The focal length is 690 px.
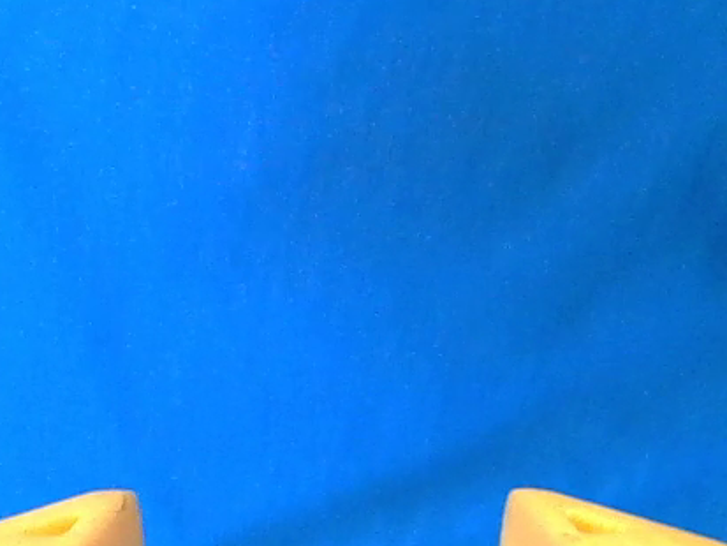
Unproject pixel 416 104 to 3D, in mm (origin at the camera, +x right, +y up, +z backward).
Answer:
(12, 38, -155)

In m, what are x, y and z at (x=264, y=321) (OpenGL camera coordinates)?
(-0.024, -0.012, -0.168)

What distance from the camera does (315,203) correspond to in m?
0.163

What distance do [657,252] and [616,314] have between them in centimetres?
1.4

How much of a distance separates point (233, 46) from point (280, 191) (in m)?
0.040

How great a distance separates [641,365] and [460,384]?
36 mm

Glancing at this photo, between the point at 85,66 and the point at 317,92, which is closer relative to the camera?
the point at 317,92

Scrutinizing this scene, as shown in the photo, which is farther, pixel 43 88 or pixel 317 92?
pixel 43 88

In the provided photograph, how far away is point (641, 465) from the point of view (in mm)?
139

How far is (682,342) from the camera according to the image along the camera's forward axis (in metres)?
0.137

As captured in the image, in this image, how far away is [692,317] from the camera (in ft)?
0.446

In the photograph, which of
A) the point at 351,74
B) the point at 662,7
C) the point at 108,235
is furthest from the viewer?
the point at 108,235

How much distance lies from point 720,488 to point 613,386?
26 mm

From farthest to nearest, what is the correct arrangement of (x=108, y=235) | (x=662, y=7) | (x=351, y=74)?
(x=108, y=235), (x=351, y=74), (x=662, y=7)

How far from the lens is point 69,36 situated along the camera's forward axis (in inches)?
7.46

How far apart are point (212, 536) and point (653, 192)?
0.130m

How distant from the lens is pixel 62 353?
0.189 metres

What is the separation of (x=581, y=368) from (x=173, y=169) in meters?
0.110

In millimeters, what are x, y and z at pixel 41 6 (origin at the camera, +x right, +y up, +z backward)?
(-94, 78, -193)

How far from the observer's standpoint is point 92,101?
186 mm

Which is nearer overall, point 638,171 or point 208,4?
point 638,171

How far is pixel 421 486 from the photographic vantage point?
154mm

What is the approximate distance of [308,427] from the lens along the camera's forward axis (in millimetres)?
163
